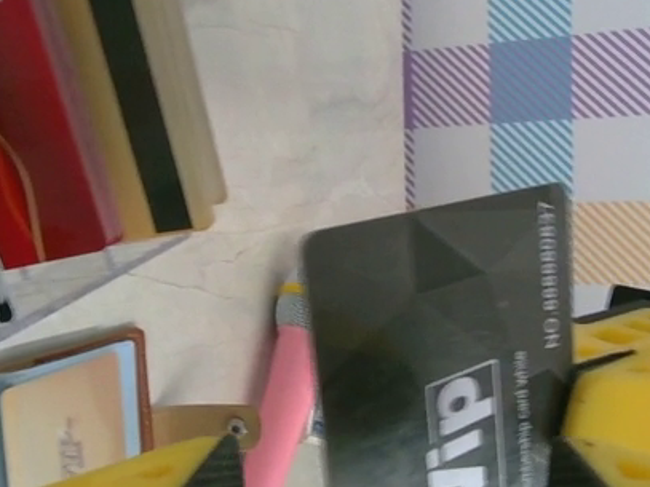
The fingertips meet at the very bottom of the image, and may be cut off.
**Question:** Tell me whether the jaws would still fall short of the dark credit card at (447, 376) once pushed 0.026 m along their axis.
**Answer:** No.

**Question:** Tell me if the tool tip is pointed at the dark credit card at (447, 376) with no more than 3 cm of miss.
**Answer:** Yes.

